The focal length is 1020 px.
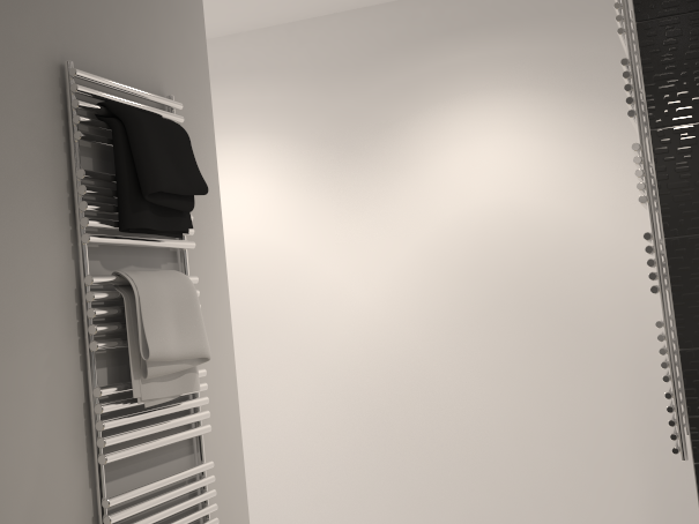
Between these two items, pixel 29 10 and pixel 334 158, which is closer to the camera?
pixel 29 10

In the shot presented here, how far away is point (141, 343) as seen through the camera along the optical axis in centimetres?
224

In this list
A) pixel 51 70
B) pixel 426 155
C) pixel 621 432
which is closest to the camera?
pixel 51 70

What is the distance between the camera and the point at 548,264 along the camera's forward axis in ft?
12.7

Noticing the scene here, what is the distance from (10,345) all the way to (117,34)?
33.9 inches

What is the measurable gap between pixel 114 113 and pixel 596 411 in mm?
2266

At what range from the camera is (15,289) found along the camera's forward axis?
1.99 m

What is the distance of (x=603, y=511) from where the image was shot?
12.4ft

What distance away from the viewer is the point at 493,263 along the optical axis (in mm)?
3928

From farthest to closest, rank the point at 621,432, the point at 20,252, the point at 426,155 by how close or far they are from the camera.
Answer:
the point at 426,155
the point at 621,432
the point at 20,252

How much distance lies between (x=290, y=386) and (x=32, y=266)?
2.24 meters

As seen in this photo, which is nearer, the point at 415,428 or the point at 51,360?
the point at 51,360

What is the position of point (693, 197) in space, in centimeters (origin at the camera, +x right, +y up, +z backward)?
(86, 16, -255)

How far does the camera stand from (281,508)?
13.8 feet

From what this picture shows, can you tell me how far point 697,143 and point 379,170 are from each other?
1709 mm

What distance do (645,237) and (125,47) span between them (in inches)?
55.1

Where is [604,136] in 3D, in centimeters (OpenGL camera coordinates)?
(95, 47, -379)

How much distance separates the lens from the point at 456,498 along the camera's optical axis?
3.96 metres

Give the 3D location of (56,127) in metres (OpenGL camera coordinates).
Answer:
(-0.62, 0.29, -2.17)

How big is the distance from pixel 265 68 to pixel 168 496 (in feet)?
7.64

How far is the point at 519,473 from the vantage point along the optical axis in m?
3.88

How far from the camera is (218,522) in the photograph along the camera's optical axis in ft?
8.45
